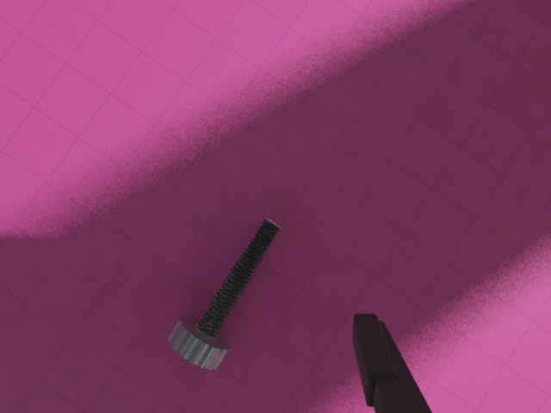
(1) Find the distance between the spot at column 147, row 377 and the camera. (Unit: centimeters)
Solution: 13.7 centimeters.
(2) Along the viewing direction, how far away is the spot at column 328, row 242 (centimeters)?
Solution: 14.1 centimeters.
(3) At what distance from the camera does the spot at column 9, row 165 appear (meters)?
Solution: 0.138 meters.
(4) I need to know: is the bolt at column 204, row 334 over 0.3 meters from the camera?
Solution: No.
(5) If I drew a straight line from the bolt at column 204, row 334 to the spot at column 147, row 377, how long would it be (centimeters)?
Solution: 3.1 centimeters.
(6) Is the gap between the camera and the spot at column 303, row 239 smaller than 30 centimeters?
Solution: Yes.
